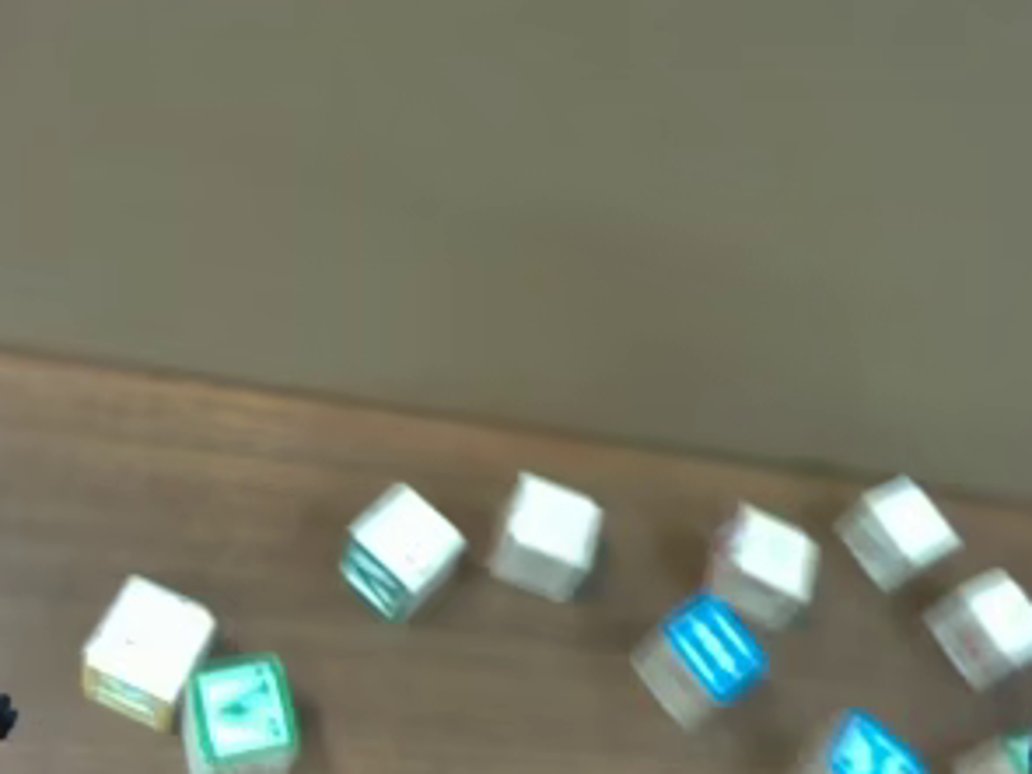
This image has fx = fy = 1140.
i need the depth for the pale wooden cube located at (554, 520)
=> About 42.9 centimetres.
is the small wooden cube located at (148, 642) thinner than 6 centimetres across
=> Yes.
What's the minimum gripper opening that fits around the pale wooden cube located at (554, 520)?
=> About 3.7 centimetres.
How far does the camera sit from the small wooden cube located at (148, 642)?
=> About 35.7 centimetres.
